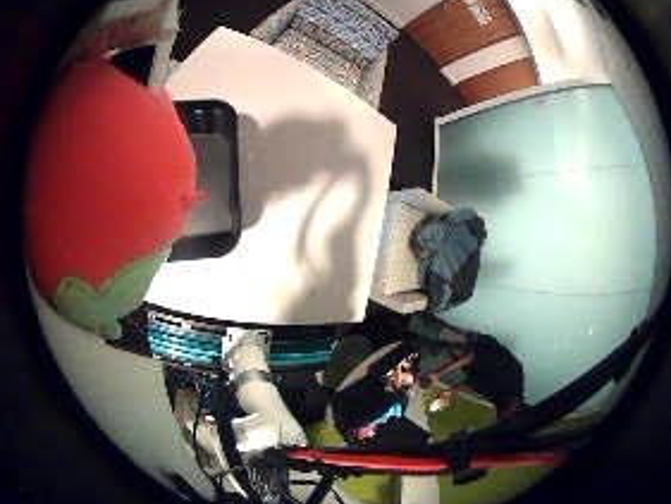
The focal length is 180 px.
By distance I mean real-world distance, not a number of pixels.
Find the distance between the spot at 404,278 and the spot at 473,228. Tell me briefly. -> The distance is about 67.2 cm.
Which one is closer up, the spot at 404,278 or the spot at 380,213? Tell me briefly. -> That would be the spot at 380,213.
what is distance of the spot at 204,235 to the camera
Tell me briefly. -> Close to 35.9 cm.
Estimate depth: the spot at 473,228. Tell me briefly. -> Its depth is about 113.6 cm.
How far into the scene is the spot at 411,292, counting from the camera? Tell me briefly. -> About 129.5 cm.
